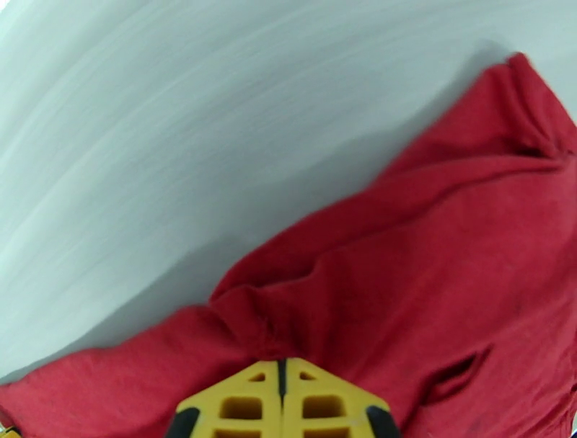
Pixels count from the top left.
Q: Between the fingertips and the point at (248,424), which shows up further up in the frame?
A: the fingertips
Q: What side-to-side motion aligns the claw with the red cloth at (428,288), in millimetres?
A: 52 right
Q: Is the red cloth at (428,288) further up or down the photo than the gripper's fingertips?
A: up
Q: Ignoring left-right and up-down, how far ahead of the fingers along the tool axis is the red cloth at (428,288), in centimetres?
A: 2.5
